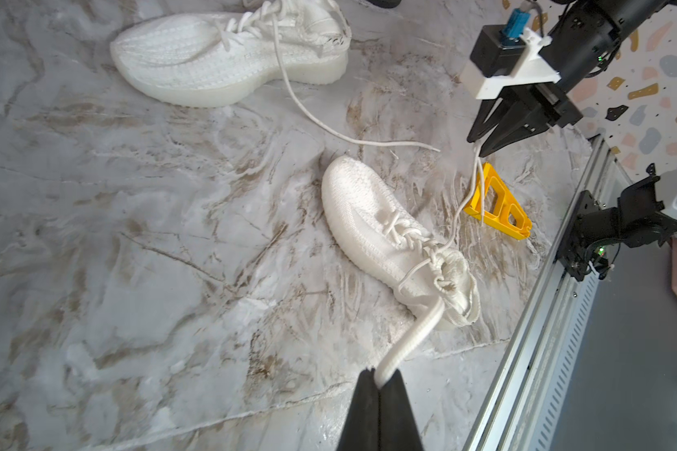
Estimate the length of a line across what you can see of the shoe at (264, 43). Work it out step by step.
Real size ≈ 22.6 cm
Edges: (122, 74), (348, 25)
Apparent size = √((348 − 122)² + (74 − 25)²) = 231 px
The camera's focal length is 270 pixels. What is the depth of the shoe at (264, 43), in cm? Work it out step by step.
Distance = focal length × real size ÷ apparent size = 270 × 22.6 ÷ 231 = 26.4 cm
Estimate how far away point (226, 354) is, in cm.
25.0
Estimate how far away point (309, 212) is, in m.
0.315
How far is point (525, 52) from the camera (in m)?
0.226
